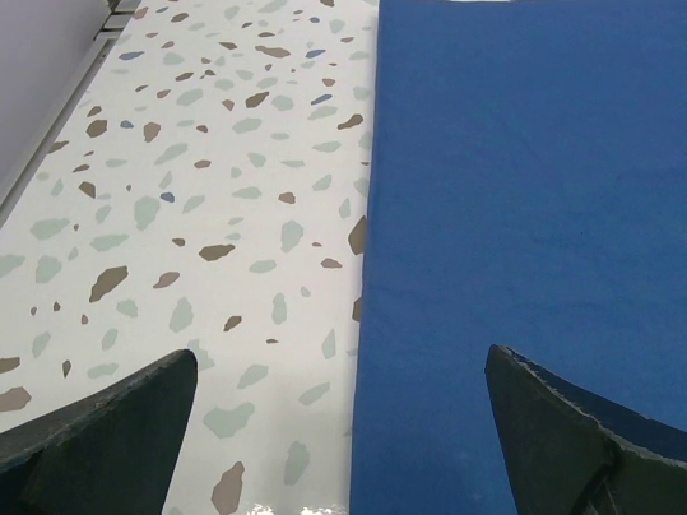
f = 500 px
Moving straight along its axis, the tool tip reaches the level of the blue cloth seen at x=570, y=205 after 12.5cm.
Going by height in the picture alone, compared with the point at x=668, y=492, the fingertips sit higher.
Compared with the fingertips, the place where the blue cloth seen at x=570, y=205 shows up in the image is higher.
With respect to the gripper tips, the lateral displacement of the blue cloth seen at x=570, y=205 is 11.7cm right.
